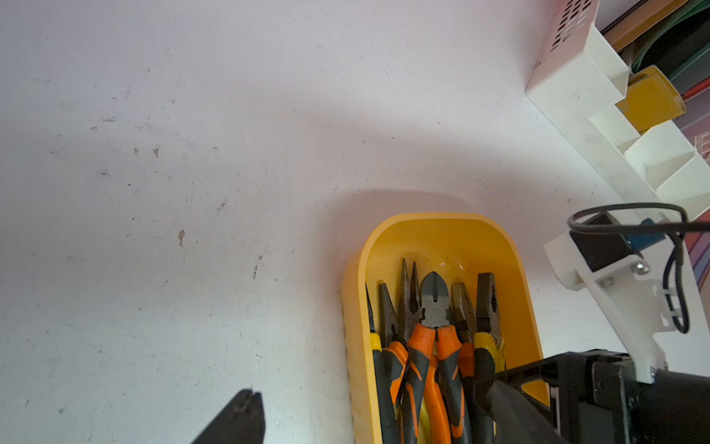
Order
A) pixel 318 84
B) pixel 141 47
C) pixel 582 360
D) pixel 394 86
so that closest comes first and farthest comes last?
pixel 582 360 < pixel 141 47 < pixel 318 84 < pixel 394 86

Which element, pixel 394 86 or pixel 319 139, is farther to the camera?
pixel 394 86

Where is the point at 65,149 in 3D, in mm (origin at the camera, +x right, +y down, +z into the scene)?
(-193, -46, 237)

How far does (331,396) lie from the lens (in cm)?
26.4

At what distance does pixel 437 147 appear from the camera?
37.1 centimetres

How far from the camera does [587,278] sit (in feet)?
0.642

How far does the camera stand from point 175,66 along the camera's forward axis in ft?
0.916

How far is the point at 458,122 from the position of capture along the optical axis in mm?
395

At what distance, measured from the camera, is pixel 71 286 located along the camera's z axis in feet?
0.723

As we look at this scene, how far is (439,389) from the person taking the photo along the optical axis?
27.1cm

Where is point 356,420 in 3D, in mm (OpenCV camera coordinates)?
(2, 138, 253)

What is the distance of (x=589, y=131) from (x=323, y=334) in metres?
0.455

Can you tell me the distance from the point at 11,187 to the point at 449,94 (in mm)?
393

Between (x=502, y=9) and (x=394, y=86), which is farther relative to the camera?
(x=502, y=9)

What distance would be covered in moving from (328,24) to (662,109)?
1.456ft

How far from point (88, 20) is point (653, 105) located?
24.39 inches

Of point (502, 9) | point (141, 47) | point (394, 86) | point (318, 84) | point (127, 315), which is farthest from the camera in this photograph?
point (502, 9)

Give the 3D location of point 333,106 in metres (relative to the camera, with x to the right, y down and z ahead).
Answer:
(-0.019, -0.106, 0.330)

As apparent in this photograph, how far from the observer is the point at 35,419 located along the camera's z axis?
0.657 feet

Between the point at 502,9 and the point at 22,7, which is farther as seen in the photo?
the point at 502,9

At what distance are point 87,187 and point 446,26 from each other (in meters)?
0.415

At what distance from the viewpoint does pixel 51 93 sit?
241 millimetres

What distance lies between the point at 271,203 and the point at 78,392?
16.2cm
